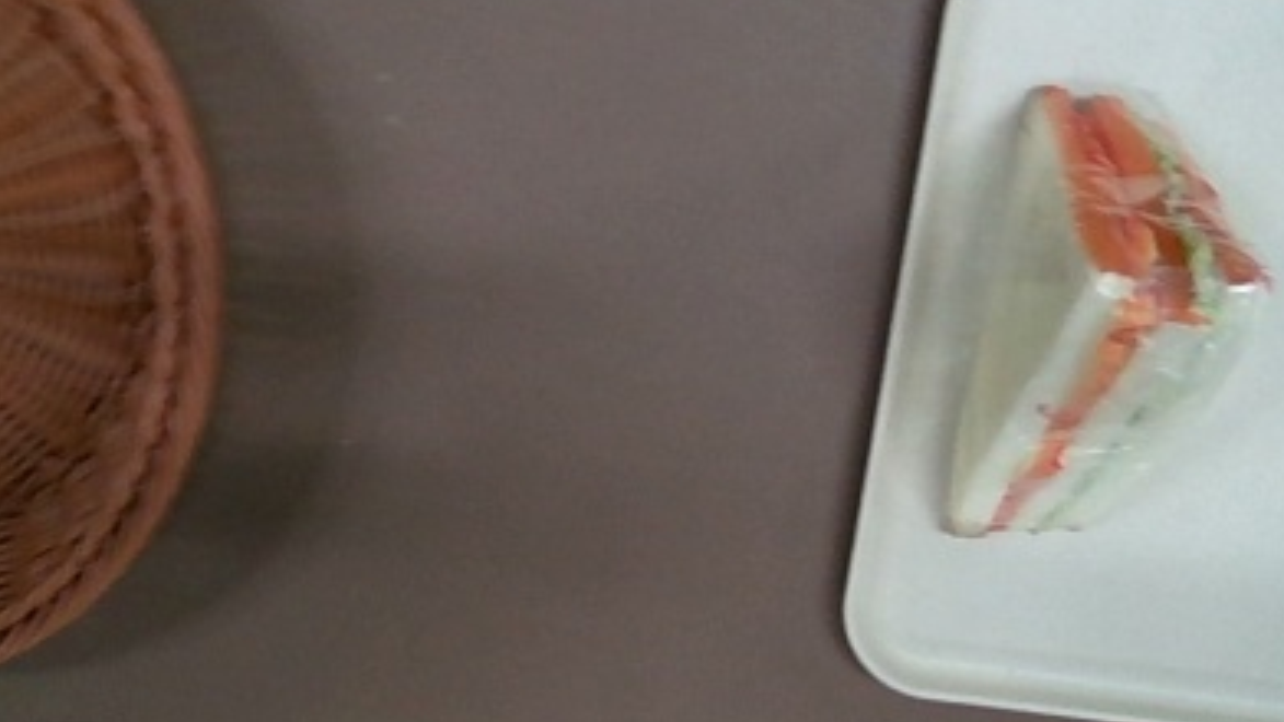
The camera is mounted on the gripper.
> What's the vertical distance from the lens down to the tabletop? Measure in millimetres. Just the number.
429
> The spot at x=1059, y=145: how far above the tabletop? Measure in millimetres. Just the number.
37
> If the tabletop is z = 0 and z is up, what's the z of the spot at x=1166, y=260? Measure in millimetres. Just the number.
92
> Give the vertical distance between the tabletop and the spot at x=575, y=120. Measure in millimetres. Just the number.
0
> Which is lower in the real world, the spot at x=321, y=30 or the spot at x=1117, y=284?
spot at x=321, y=30
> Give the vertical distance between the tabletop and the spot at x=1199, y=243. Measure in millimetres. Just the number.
89
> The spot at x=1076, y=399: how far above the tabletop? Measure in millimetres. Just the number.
77
